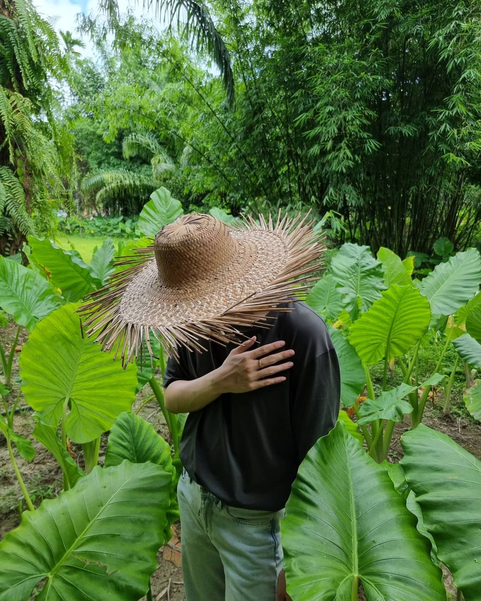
Prompt: Based on this photo, what's the distance between the straw hat near x=201, y=283 and the black t-shirt near x=261, y=417? (in metres)
Response: about 0.36 m

Prompt: I'm wondering how far the point at x=278, y=509 is from the point at x=124, y=482. (in metres)
Response: about 0.52 m

Prompt: What's the distance from my viewpoint to the black t-shirt? (in metres)
Response: about 1.31 m

Prompt: Between the point at x=444, y=450 and the point at x=319, y=379, how far is it? (in metres)
Response: about 0.45 m

Prompt: Of the two, the point at x=278, y=509 and the point at x=124, y=482, which is closest to the camera?
Response: the point at x=278, y=509

Prompt: The straw hat near x=201, y=283: less than 0.5 m from camera? (Y/N)
Response: N

Prompt: In this picture, how far from the camera is the point at x=444, y=450? (in metres)
Response: about 1.40 m

Prompt: camera to the point at x=319, y=379 distance pls
(in metres)
Response: about 1.22 m

